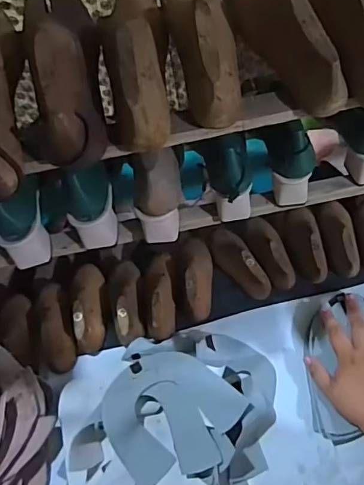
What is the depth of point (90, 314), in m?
0.658
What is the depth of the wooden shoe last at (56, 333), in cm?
67.0
